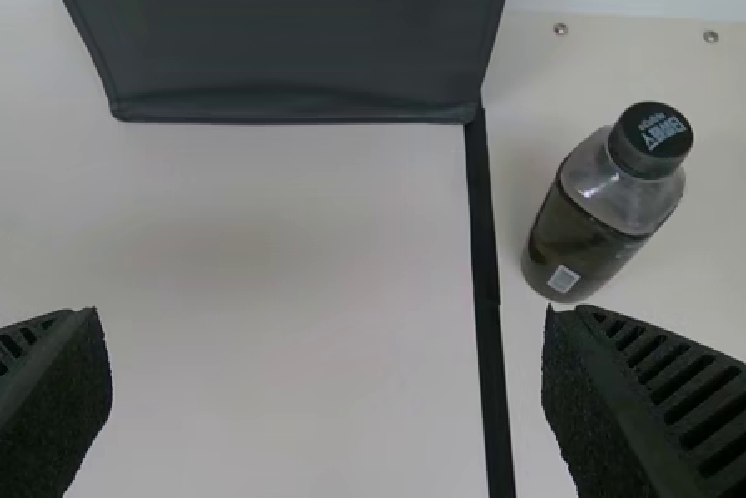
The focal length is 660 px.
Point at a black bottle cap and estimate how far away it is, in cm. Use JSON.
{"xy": [650, 139], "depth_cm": 33.6}
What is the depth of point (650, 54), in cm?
58.6
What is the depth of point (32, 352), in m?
0.098
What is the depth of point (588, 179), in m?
0.365
